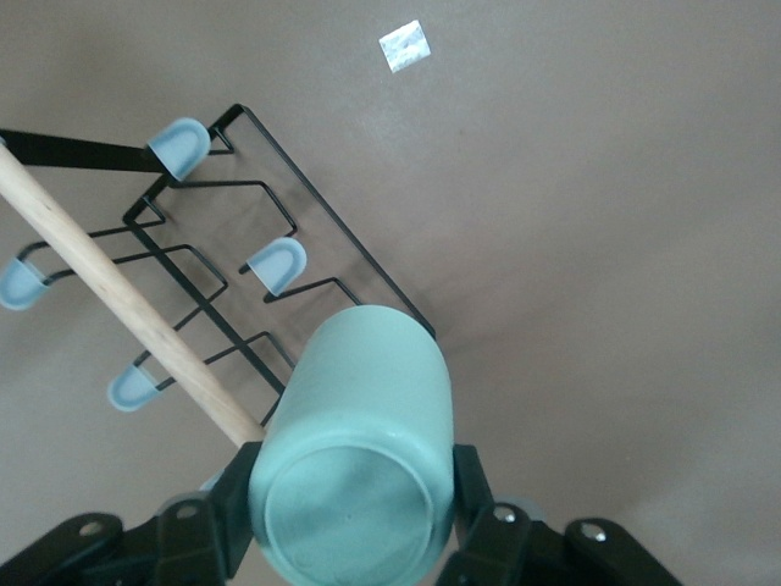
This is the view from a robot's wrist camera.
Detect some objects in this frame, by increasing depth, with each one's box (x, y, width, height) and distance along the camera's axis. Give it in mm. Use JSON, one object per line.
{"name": "silver square sticker", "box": [380, 20, 51, 53], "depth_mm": 324}
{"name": "black metal cup rack", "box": [0, 104, 436, 321], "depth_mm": 366}

